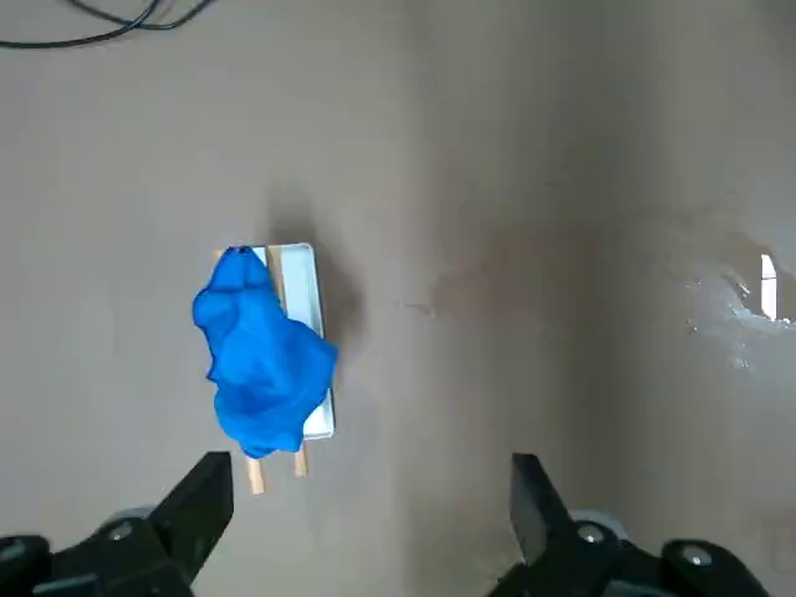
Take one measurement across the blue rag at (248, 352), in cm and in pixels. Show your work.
Real size: about 15.2 cm
Edges: (199, 294), (305, 420)
Apparent size = sqrt((305 - 199)^2 + (420 - 294)^2) = 165 px
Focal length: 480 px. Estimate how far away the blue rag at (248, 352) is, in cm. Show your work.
Depth = focal length * real size / apparent size = 480 * 15.2 / 165 = 44.2 cm
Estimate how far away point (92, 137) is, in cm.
55.0
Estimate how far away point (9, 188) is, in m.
0.55
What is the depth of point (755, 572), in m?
0.66
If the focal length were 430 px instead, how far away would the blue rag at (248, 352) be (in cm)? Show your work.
Depth = focal length * real size / apparent size = 430 * 15.2 / 165 = 39.6 cm
